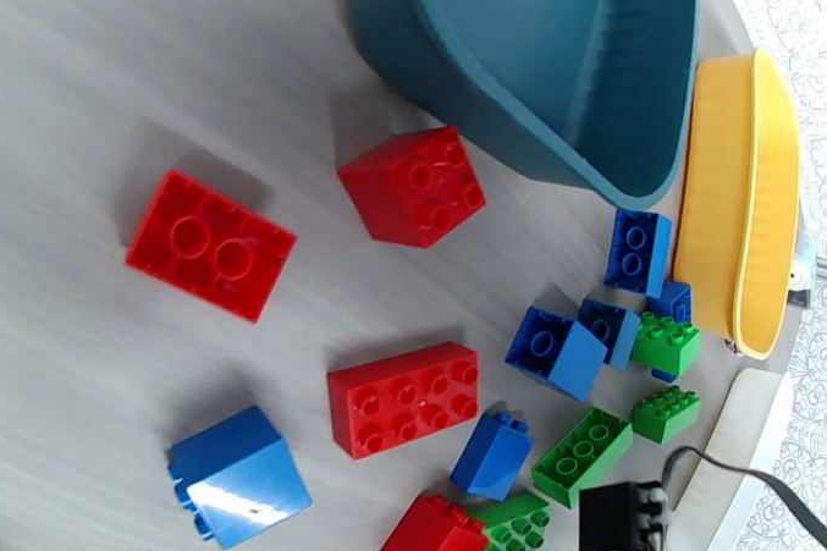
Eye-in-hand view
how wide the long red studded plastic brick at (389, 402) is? 35mm
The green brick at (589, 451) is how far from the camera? 290mm
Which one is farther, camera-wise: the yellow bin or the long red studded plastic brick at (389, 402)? The yellow bin
